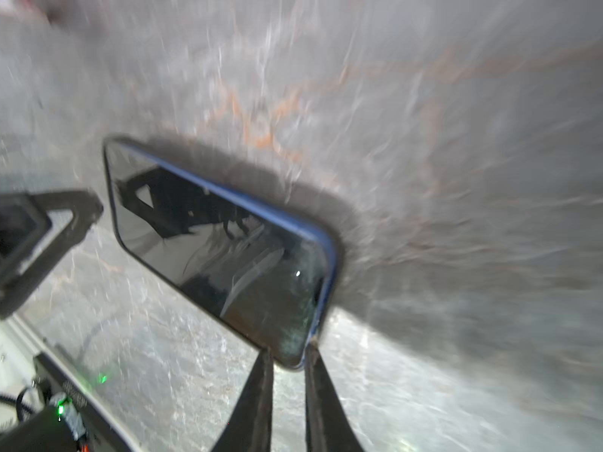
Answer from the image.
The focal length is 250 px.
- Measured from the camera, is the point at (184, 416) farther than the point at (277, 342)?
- Yes
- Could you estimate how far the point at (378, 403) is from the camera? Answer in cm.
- 12 centimetres
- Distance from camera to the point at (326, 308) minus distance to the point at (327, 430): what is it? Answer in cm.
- 5 centimetres
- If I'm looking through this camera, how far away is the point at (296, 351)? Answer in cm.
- 13 centimetres
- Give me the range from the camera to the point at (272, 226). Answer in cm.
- 11 centimetres
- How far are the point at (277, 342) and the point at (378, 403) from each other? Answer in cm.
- 5 centimetres
